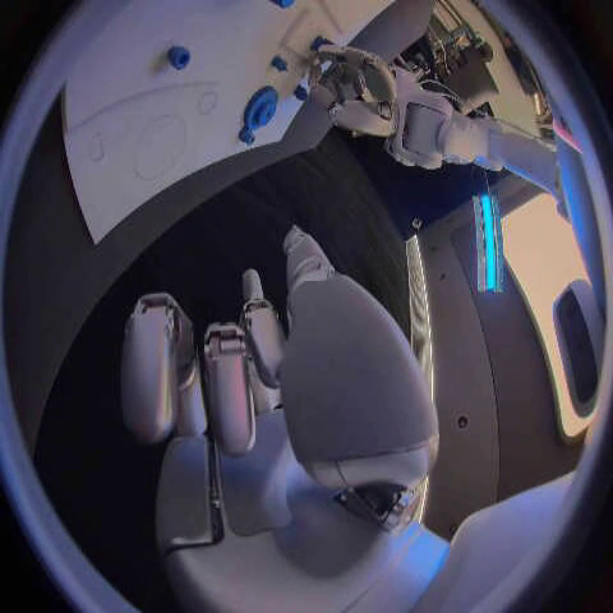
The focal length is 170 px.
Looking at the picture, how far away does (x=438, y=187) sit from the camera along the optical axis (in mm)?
1845

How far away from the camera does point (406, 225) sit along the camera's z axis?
8.131ft

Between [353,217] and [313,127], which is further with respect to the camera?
[353,217]

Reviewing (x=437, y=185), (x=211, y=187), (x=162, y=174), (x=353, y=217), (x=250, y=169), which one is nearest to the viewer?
(x=162, y=174)

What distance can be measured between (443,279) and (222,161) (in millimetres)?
2426

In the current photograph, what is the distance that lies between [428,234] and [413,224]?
295mm

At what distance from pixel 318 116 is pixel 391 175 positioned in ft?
7.59

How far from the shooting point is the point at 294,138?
1.376ft

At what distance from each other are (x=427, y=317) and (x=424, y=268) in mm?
678

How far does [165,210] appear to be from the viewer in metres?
0.20

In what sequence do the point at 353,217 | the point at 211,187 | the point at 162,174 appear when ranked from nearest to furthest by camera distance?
the point at 162,174, the point at 211,187, the point at 353,217

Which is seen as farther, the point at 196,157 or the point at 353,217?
the point at 353,217

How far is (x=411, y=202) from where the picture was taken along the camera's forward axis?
7.182 ft

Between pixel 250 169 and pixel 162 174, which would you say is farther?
pixel 250 169

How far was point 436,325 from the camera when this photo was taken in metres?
1.61

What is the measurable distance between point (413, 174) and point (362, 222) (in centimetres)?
142.4

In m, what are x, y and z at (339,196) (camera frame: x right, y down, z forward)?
(0.313, -0.732, 1.311)

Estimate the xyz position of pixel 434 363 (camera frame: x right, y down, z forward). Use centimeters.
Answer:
(138.9, 47.7, 145.2)

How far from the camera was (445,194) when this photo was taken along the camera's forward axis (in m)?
1.87

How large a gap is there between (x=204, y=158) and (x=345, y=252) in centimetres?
109.4

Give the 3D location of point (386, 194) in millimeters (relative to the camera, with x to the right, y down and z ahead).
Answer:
(1301, -1367, 2263)

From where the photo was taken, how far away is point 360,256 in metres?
1.32

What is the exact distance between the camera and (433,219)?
2197 millimetres
